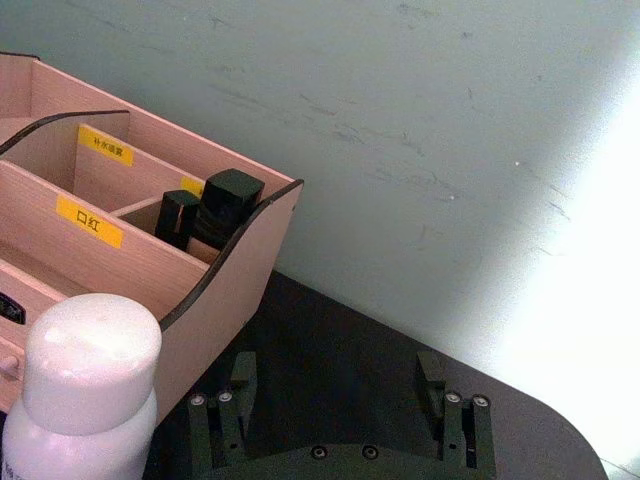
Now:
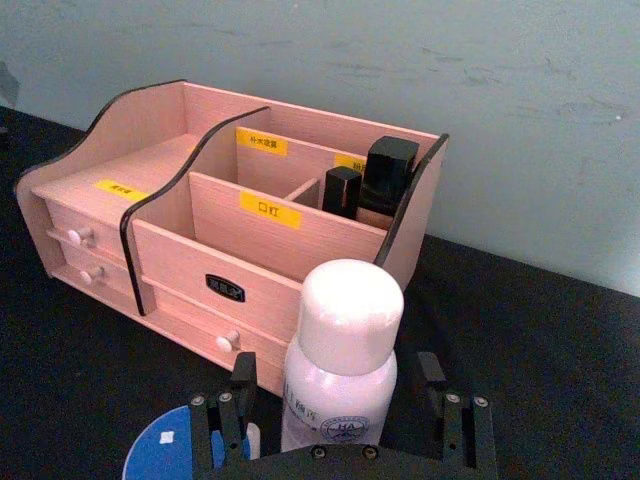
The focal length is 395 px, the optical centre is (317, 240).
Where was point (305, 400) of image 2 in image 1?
[17, 464]
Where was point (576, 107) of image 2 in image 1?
[422, 181]
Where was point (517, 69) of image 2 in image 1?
[379, 135]
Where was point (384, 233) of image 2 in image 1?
[206, 268]
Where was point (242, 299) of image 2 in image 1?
[21, 320]
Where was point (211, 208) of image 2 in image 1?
[21, 207]
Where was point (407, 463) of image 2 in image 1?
on the gripper
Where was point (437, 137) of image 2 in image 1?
[291, 181]
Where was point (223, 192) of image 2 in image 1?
[38, 192]
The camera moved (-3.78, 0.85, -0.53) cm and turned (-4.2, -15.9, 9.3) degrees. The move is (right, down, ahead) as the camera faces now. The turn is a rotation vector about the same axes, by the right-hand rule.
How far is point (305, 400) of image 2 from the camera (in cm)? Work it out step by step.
Match in image 1: (17, 464)
Lens distortion: small
Without the rotation = (17, 464) rotated by (4.2, 15.9, -9.3) degrees = (199, 430)
Parallax in x = 199 - 305 = -106 px
Pixels from centre = 199 - 317 = -118 px
Depth = (focal length * move right - pixels from centre * move ahead) / parallax = (395 * (-3.78) - (-118) * (-0.53)) / (-106) = (-1493.1 - 62.54) / (-106) = -1555.64 / (-106) = 14.7 cm
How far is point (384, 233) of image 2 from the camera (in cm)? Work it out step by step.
Match in image 1: (206, 268)
Lens distortion: small
Without the rotation = (206, 268) rotated by (4.2, 15.9, -9.3) degrees = (322, 247)
Parallax in x = 322 - 384 = -62 px
Pixels from centre = 322 - 317 = 5 px
Depth = (focal length * move right - pixels from centre * move ahead) / parallax = (395 * (-3.78) - 5 * (-0.53)) / (-62) = (-1493.1 - (-2.65)) / (-62) = -1490.45 / (-62) = 24.0 cm
